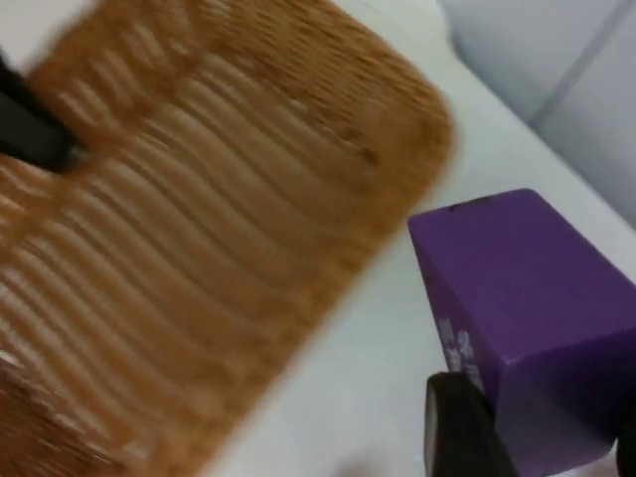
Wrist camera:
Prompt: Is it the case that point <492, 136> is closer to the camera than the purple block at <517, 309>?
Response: nope

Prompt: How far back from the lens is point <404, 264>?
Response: 49.2 cm

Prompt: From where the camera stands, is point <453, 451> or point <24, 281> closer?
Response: point <453, 451>

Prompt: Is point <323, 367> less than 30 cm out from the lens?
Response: nope

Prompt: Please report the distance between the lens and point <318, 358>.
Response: 46.3 cm

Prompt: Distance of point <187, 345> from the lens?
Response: 45.2 cm

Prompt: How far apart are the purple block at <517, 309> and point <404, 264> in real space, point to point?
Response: 38.5 cm

